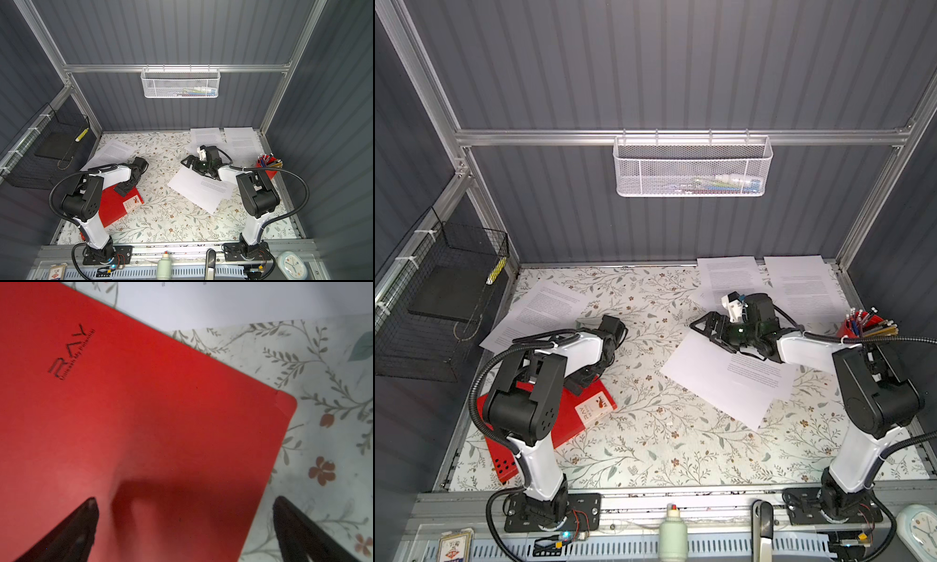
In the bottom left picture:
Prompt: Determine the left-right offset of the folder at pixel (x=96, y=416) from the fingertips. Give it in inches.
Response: Left: 2.3 in

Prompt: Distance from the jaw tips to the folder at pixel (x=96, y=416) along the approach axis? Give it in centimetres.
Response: 4.3 cm

